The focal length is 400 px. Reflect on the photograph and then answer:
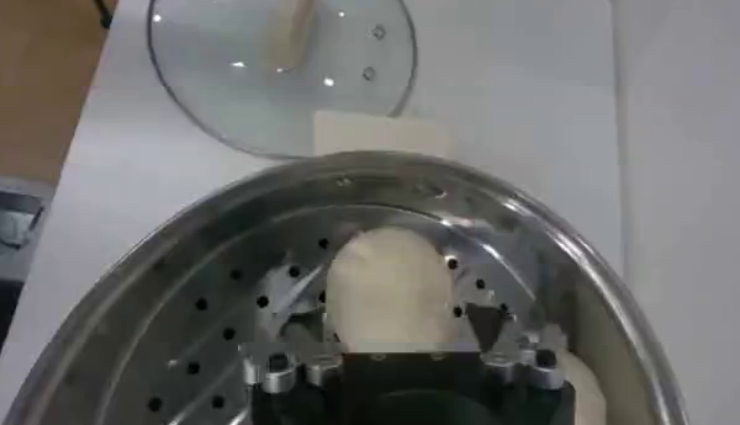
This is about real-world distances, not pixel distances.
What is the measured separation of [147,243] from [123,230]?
251mm

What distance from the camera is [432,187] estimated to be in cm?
21.6

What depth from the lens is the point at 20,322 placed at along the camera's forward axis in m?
0.338

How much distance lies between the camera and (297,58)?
423 mm

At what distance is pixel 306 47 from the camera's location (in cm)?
44.5

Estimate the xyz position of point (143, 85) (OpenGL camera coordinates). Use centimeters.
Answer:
(-22.9, 12.8, -41.1)

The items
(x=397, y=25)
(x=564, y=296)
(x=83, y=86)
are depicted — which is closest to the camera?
(x=564, y=296)

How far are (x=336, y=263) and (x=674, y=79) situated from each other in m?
0.459

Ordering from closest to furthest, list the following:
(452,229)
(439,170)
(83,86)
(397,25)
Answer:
(439,170) < (452,229) < (397,25) < (83,86)

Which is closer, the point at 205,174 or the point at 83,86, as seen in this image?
the point at 205,174

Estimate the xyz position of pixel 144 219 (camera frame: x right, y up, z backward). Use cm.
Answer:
(-20.9, -0.7, -37.7)

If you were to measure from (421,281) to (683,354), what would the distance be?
0.359 metres

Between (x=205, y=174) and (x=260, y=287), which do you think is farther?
(x=205, y=174)

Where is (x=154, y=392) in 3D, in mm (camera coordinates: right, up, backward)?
(-113, -94, -210)

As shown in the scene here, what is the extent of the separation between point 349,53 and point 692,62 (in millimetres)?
372

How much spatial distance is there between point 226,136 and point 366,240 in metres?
0.252

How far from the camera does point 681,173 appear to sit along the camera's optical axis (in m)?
0.418

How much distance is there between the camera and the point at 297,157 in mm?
416

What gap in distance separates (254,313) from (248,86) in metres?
0.278

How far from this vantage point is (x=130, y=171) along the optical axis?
386 millimetres

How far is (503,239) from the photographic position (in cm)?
23.4

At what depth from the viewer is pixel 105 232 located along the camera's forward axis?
0.368 meters

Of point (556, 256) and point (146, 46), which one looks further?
point (146, 46)
